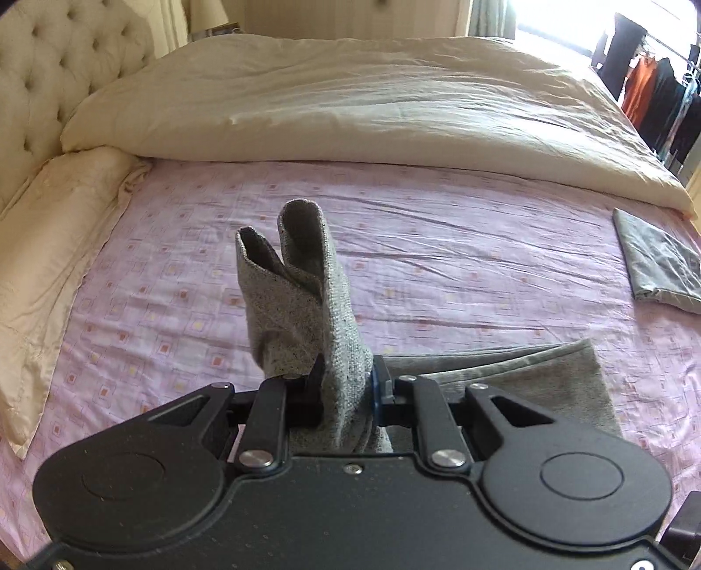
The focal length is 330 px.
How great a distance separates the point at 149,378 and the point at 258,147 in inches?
18.40

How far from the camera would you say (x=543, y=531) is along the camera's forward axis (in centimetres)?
3.8

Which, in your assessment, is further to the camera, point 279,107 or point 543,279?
point 279,107

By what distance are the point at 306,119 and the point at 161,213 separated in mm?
332

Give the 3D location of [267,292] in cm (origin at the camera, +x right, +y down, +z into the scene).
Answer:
(-4.0, 0.2, 15.1)

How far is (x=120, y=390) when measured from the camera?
33.2 cm

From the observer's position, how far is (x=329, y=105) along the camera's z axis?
2.088 ft

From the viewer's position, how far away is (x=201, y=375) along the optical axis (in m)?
0.353

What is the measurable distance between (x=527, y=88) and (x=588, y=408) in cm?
93.2

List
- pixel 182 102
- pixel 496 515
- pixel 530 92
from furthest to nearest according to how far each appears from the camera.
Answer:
pixel 530 92, pixel 182 102, pixel 496 515

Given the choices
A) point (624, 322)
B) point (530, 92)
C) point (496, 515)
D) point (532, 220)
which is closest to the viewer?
point (496, 515)

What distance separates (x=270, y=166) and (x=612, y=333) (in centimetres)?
67.0

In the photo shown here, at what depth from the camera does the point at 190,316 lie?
40.1 cm

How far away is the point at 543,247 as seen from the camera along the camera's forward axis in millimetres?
484

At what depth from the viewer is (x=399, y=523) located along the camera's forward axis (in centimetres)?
4.6

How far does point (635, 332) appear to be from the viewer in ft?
1.249

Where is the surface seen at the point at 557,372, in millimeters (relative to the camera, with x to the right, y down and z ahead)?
(242, 98, 331)

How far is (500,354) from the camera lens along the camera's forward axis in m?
0.357

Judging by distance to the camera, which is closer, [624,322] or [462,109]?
[624,322]

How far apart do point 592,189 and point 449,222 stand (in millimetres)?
426

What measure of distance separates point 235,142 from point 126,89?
448 millimetres

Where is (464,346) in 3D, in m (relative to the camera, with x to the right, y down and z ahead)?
(0.133, 0.069, 0.379)

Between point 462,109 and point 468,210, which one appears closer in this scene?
point 468,210
